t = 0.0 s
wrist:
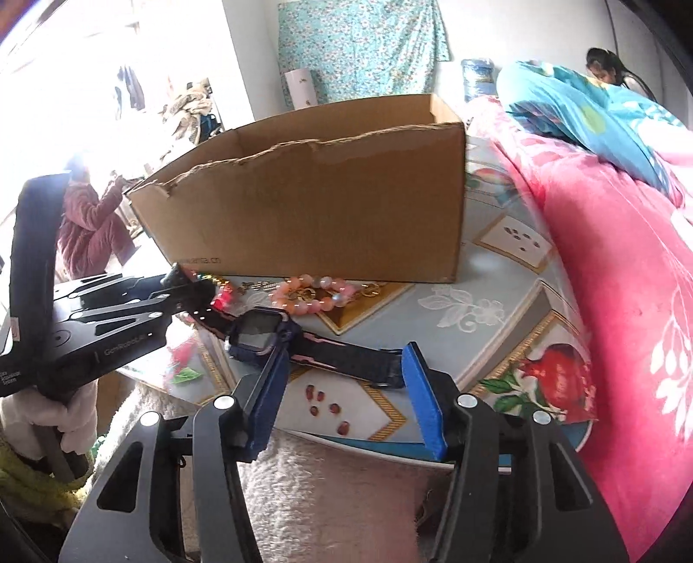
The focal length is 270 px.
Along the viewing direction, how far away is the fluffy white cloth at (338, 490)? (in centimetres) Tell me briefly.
Around 12.1 cm.
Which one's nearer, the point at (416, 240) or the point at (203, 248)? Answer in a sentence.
The nearer one is the point at (416, 240).
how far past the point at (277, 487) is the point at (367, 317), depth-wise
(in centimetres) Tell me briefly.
Around 6.0 cm deeper.
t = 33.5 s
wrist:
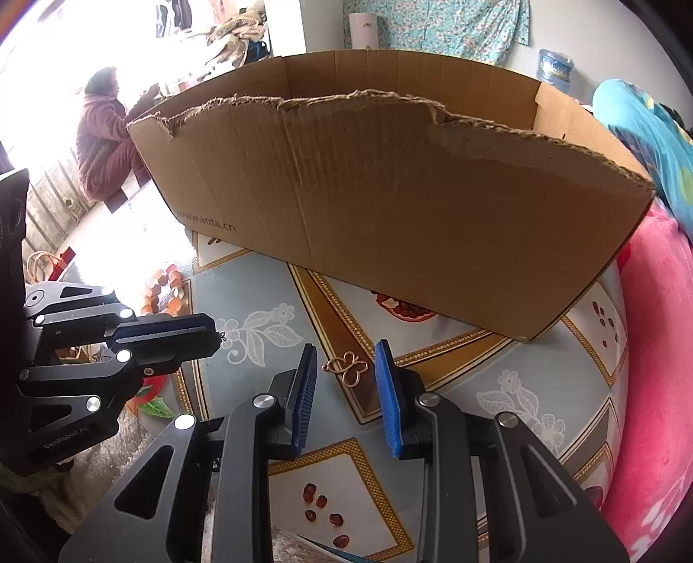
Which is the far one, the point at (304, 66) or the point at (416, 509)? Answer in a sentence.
It's the point at (304, 66).
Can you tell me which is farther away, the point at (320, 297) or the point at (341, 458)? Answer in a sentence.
The point at (320, 297) sits farther back.
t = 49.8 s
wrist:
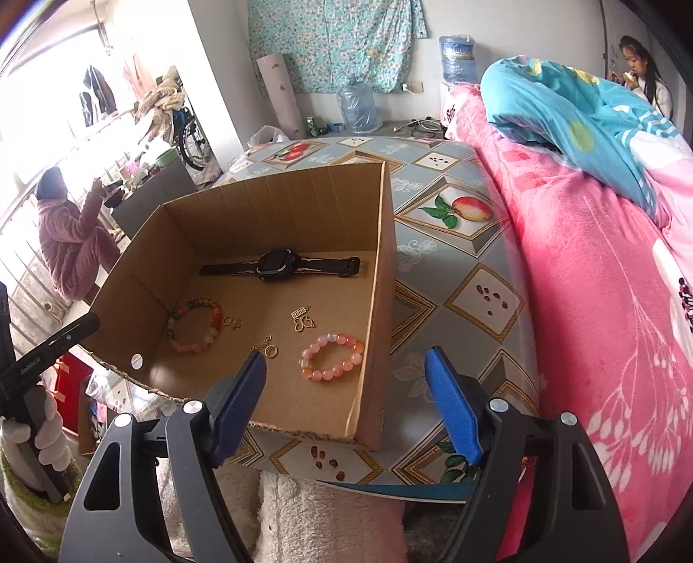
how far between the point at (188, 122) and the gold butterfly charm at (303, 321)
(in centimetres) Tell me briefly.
231.1 cm or so.
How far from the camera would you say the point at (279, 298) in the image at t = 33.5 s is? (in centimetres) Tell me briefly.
Roughly 16.2 cm.
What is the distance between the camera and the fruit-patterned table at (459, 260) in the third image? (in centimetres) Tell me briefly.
About 27.2 cm from the camera.
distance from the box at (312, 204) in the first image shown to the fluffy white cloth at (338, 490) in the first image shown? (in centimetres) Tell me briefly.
Best guess: 17.7 cm.
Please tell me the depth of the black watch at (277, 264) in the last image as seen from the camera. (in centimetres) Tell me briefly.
Roughly 30.3 cm.
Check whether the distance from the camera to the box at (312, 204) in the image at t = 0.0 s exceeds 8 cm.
Yes.
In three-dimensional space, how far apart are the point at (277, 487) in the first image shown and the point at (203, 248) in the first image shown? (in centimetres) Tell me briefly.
21.0 cm
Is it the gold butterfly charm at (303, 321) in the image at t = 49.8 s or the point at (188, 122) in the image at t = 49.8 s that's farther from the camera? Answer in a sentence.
The point at (188, 122) in the image at t = 49.8 s is further.
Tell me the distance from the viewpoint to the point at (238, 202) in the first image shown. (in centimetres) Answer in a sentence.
The point at (238, 202) in the first image shown sits about 17.7 cm away.
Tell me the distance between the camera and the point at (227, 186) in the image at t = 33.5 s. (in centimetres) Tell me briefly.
Close to 13.5 cm.
